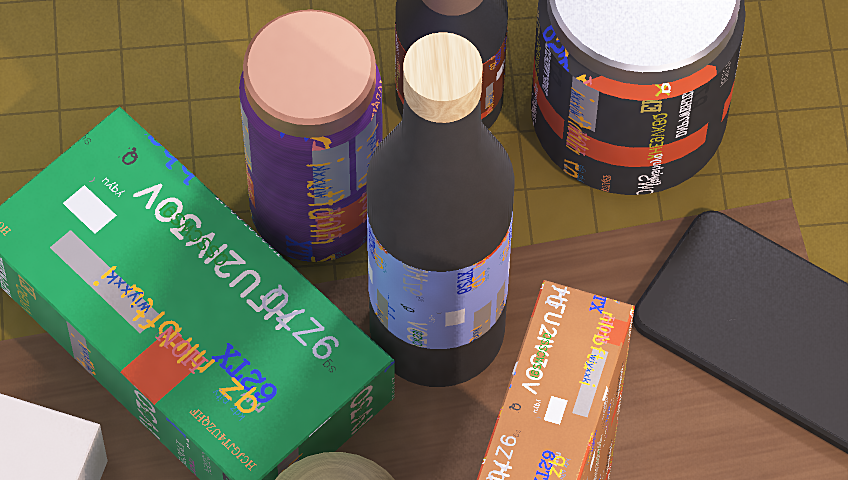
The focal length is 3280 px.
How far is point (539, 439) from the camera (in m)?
1.219
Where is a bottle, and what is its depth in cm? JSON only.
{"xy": [439, 222], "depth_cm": 130.5}
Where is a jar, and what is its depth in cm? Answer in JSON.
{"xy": [310, 133], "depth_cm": 135.7}
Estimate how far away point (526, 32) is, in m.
1.519
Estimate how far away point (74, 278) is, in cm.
141.5
